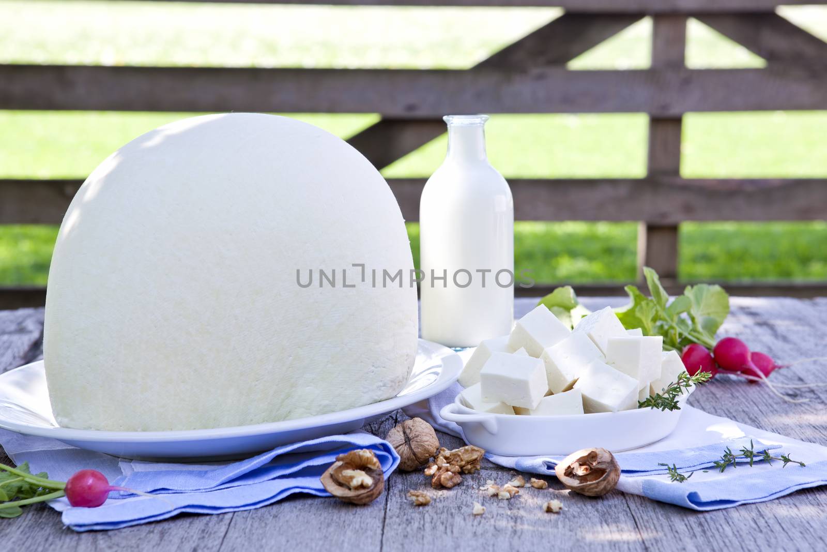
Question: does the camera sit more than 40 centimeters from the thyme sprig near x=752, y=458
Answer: Yes

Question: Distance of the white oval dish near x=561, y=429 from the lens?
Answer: 86.7 centimeters

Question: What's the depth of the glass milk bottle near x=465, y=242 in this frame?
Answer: 112.9 centimeters

